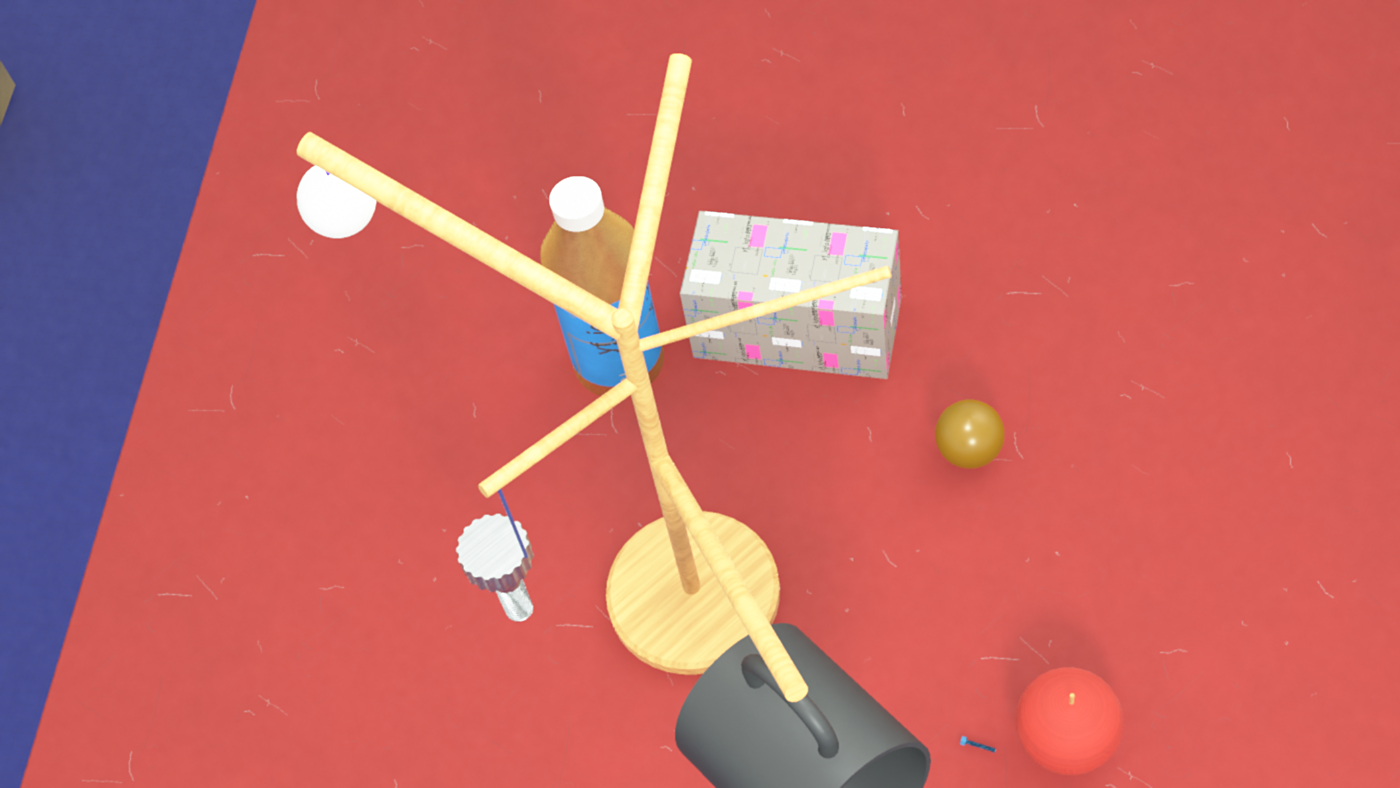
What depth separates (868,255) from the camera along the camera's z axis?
1.317 m

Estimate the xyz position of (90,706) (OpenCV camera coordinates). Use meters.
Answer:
(-0.375, 0.192, 1.305)

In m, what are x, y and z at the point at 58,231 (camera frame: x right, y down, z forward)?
(-0.774, -0.196, 2.561)

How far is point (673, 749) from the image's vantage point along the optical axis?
1.250 metres

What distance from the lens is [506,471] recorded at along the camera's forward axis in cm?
104.0

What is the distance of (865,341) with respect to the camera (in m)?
1.326

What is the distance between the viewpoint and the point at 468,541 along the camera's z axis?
1.120m

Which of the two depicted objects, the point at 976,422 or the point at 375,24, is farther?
the point at 375,24

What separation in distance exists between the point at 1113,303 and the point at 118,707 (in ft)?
2.220

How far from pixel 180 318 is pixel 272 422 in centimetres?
11.3

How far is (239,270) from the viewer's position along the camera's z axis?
1.461 m

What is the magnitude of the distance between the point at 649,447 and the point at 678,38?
0.488m

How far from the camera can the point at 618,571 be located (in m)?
1.298

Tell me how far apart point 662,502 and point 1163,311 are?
385 mm

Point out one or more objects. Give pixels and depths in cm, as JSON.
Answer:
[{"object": "ball", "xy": [969, 434], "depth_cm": 129.0}]

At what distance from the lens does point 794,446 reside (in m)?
1.344

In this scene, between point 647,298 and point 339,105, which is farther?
point 339,105
